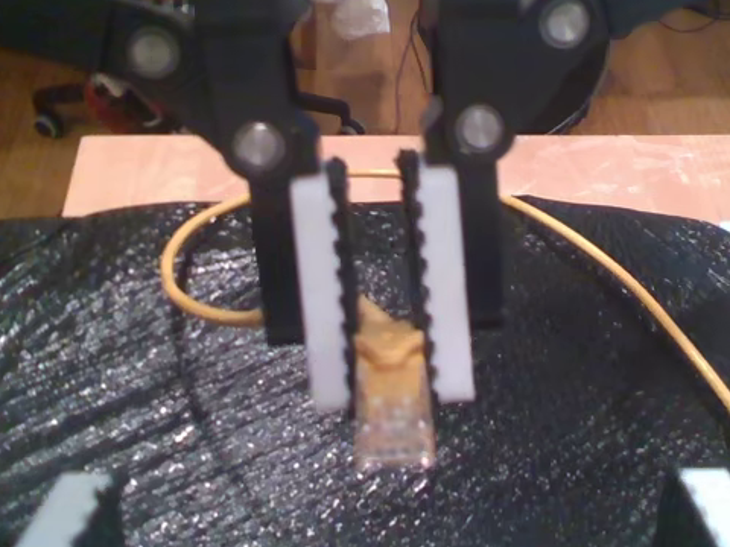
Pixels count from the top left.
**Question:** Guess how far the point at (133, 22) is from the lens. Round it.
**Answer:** Looks like 5 in.

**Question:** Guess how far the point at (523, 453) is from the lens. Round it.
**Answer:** Looks like 17 in.

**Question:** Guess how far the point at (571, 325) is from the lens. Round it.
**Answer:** Looks like 19 in.

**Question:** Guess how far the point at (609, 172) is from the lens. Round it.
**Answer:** Looks like 28 in.

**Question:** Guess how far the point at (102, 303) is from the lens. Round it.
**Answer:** Looks like 19 in.

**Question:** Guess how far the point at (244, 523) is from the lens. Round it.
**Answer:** Looks like 16 in.

